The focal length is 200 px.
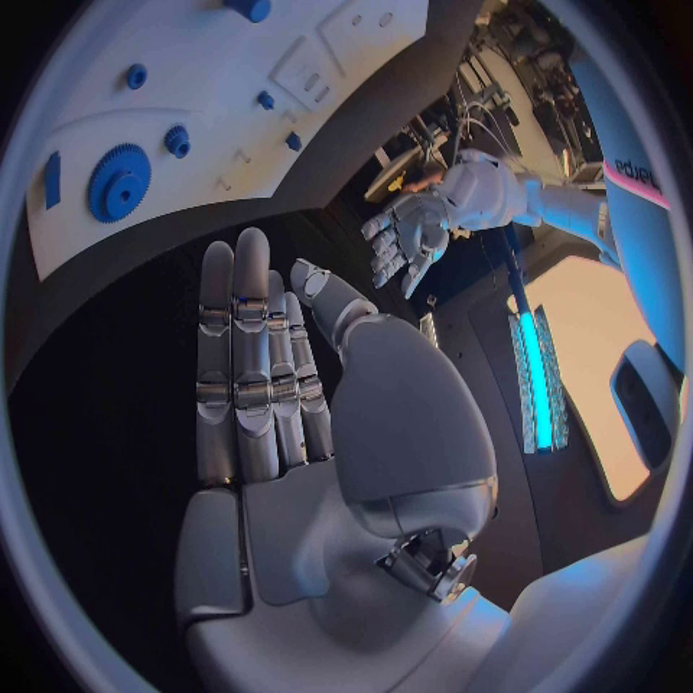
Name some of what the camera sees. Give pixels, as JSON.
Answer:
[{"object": "gear", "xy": [119, 179]}]

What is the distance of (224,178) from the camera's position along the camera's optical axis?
19.7 cm

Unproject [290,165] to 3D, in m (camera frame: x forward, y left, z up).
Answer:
(0.301, 0.096, 0.275)

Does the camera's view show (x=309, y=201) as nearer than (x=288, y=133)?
No

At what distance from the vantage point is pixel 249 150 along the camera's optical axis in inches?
7.50

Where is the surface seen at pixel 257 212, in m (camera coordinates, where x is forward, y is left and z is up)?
(0.363, 0.182, 0.233)

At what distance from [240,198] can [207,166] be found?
0.12 meters

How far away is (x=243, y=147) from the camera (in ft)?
0.58

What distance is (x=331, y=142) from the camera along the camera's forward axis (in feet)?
1.07

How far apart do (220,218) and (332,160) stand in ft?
1.03

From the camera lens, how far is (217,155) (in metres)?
0.15

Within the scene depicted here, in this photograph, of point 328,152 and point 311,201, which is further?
point 311,201

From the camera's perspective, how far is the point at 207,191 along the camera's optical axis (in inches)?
7.39

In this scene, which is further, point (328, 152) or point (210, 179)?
point (328, 152)

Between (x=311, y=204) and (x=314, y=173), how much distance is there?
182 mm

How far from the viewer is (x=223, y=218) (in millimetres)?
273

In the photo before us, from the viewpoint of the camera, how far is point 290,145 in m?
0.23

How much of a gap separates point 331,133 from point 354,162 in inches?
10.50
